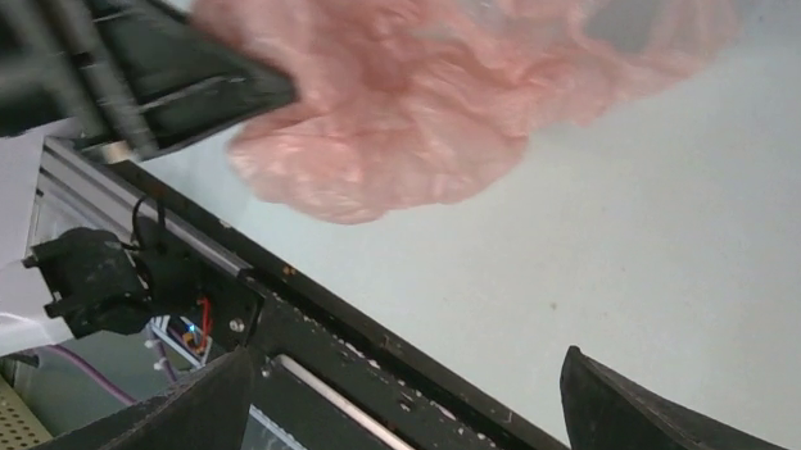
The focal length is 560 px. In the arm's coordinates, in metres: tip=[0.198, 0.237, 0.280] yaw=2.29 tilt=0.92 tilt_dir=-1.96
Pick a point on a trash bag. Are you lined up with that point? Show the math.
Trash bag: at (434, 75)
Spot straight below the gripper: (605, 293)
Gap right in the picture ~ -0.067 m
Gap up in the picture ~ 0.124 m
Picture right, in the arm's axes = (cos(yaw), sin(yaw)) = (cos(2.29), sin(2.29)) = (-0.659, 0.752)
Picture up, in the arm's axes = (-sin(yaw), cos(yaw)) = (-0.752, -0.659)
Move = gap right * picture right + gap up * picture up = -0.067 * (-0.659, 0.752) + 0.124 * (-0.752, -0.659) = (-0.049, -0.132) m
Goal = tip + move = (0.198, 0.237) + (-0.049, -0.132) = (0.149, 0.105) m
Length of the move = sqrt((-0.049)**2 + (-0.132)**2) = 0.141 m
Lined up (within 0.02 m)? 0.141 >= 0.02, so no
